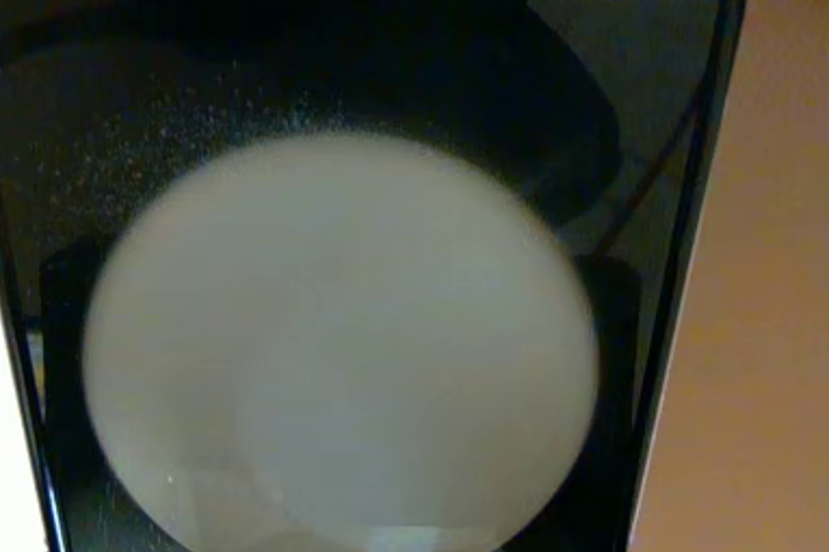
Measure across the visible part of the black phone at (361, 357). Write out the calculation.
Actual size ≈ 7.3 cm
Endpoints: (14, 357), (665, 357)
Size in the image = 665 - 14 = 651 px
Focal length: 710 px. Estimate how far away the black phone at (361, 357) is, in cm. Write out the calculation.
Depth = focal length * actual size / size in the image = 710 * 7.3 / 651 = 8.0 cm
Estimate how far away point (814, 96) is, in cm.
70.2
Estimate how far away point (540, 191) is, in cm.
7.2
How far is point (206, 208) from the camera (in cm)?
7.2
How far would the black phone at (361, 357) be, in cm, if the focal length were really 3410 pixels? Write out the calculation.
Depth = focal length * actual size / size in the image = 3410 * 7.3 / 651 = 38.2 cm
